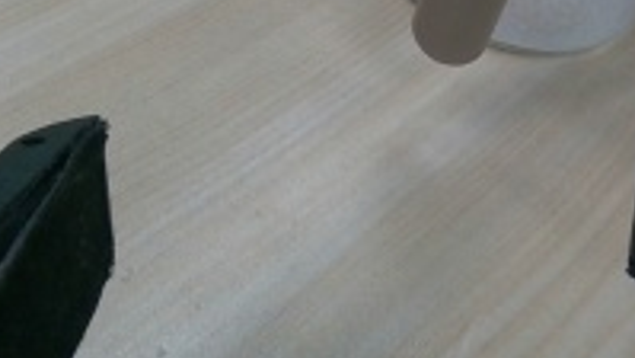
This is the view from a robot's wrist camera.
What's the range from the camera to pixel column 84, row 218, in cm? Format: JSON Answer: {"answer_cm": 8.5}
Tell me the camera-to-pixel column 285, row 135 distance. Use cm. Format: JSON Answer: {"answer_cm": 16.7}
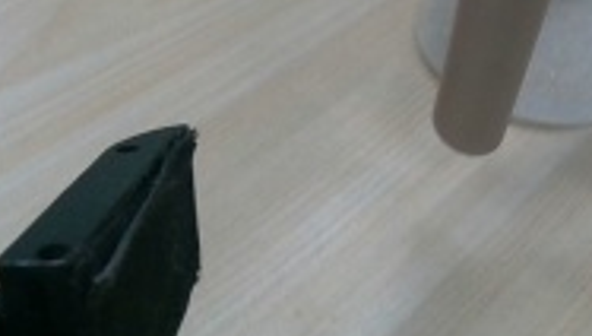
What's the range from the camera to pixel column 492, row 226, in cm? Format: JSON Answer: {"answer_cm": 17.5}
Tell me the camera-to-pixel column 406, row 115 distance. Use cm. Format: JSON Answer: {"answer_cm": 19.8}
